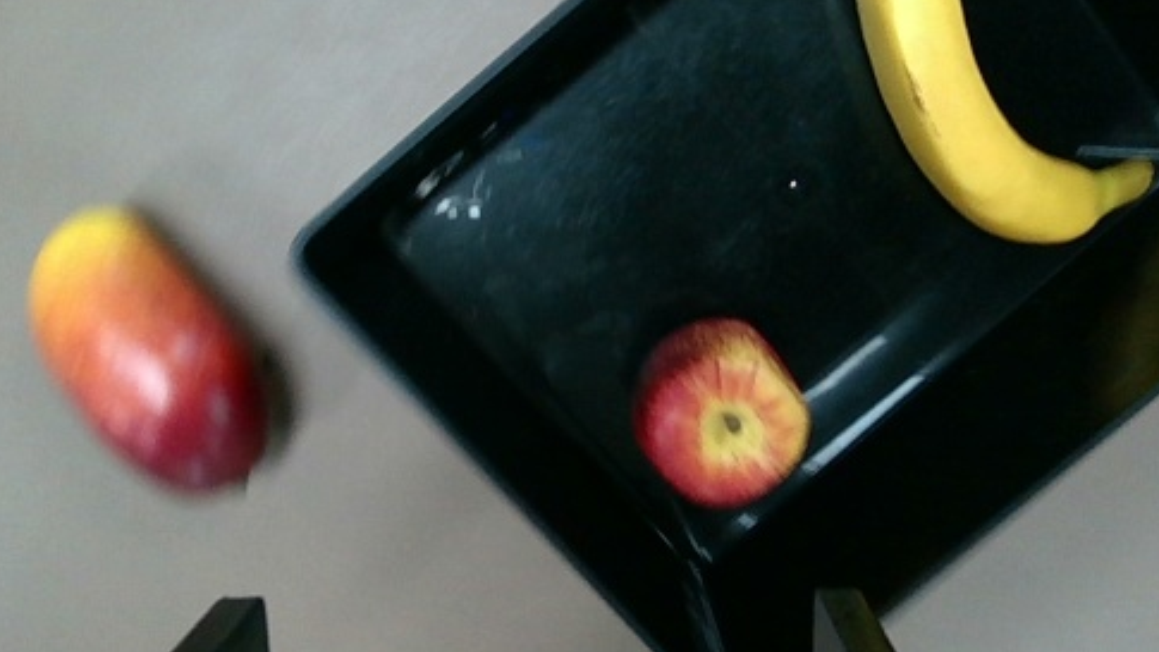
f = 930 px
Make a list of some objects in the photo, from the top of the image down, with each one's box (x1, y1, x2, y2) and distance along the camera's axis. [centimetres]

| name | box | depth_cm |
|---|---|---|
| red apple | [29, 205, 268, 492] | 34.3 |
| red apple | [633, 318, 810, 509] | 35.4 |

